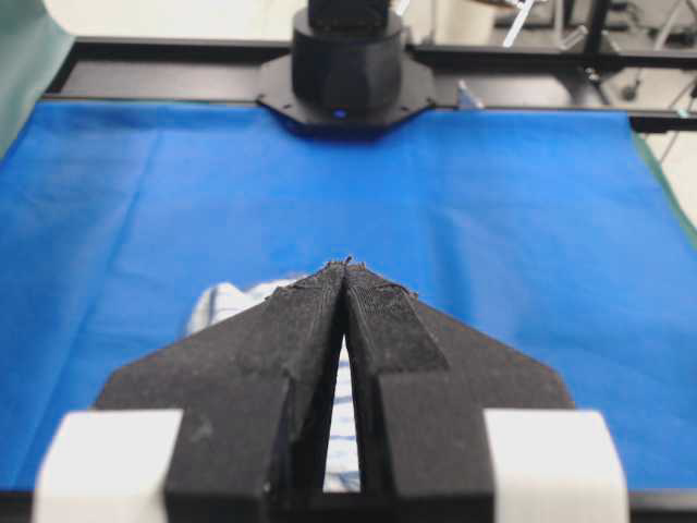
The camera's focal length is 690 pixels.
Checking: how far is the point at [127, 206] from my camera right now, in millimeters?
approximately 672mm
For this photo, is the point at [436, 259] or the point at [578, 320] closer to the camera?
the point at [578, 320]
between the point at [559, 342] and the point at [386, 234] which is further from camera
the point at [386, 234]
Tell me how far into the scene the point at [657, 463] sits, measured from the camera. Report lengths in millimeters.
approximately 87mm
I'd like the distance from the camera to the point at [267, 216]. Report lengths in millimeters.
approximately 662mm
